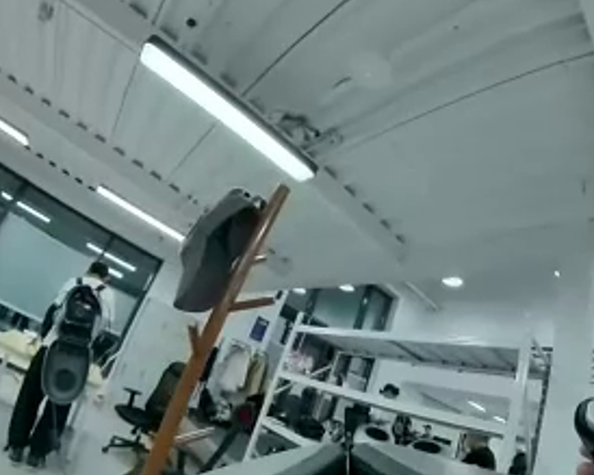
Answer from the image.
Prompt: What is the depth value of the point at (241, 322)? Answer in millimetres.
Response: It's 5930mm away.

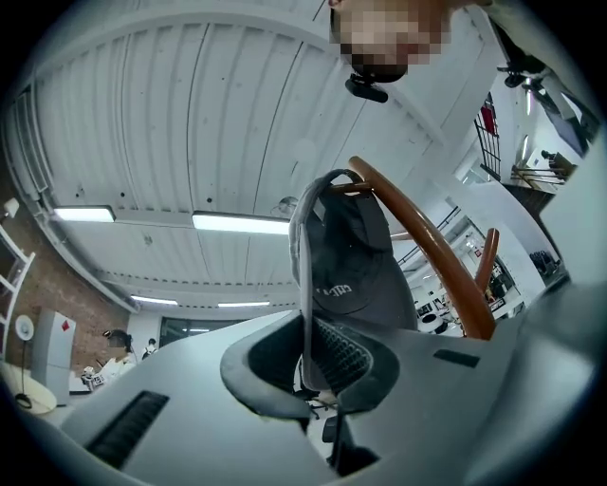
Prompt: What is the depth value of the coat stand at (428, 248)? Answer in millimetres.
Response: It's 136mm away.

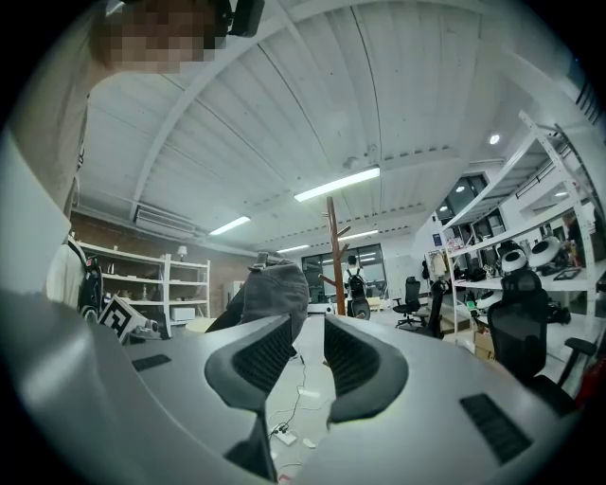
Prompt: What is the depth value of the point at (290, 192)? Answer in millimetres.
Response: It's 2425mm away.

